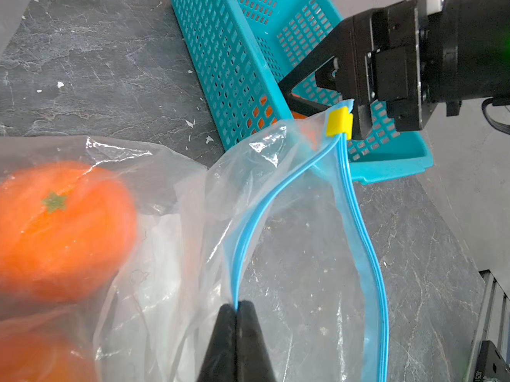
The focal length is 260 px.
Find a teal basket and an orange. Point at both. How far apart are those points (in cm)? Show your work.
Teal basket: at (256, 13), depth ≈ 42.5 cm
Orange: at (56, 221), depth ≈ 13.7 cm
Difference in the image plane ≈ 30.0 cm
Depth difference = 42.5 - 13.7 = 28.8 cm
Total distance = √(difference in the image plane² + depth difference²) = √(30.0² + 28.8²) = 41.6 cm
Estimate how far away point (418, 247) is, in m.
0.412
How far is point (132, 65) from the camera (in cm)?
25.8
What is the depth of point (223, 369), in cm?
6.5
